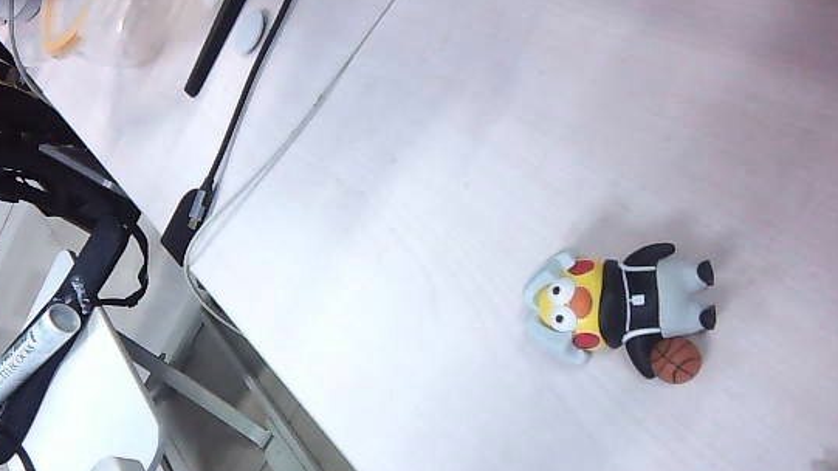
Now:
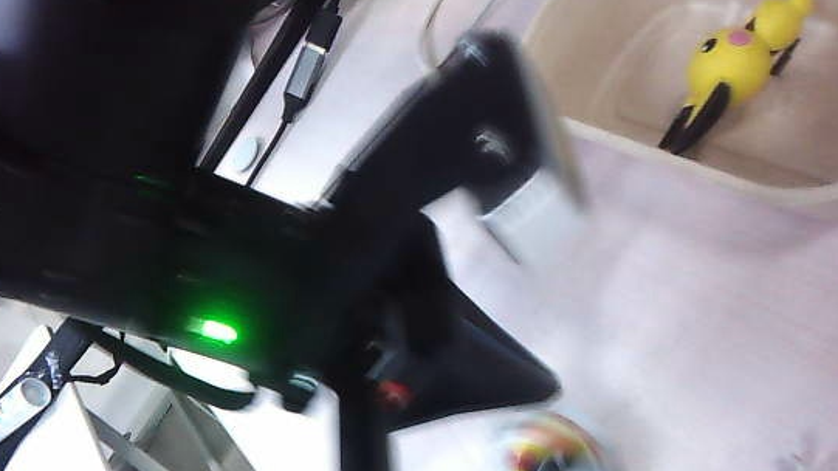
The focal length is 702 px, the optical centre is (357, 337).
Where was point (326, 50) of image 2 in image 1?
out of view
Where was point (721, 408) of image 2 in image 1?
out of view
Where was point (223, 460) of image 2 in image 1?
[259, 376]
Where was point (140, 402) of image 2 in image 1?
[172, 322]
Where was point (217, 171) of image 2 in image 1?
[221, 56]
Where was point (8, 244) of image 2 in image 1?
moved
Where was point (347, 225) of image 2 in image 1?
moved
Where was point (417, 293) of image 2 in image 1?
moved
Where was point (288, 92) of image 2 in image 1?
out of view
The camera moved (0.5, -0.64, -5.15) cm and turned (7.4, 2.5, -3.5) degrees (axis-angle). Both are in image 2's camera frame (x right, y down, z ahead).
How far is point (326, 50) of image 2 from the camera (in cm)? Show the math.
In image 1: out of view, so can't triangulate
Depth: about 54.4 cm
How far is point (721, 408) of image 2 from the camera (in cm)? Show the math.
In image 1: out of view, so can't triangulate
Depth: about 26.8 cm
